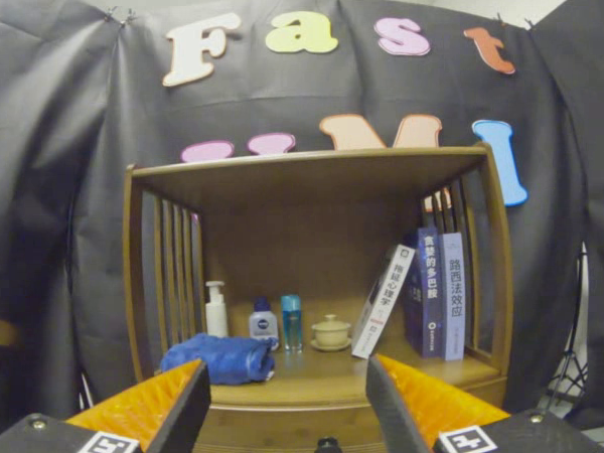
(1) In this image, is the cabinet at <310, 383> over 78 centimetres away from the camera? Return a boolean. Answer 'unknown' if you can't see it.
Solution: False
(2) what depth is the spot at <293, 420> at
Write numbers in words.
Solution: Thirty-seven centimetres
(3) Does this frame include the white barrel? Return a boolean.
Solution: False
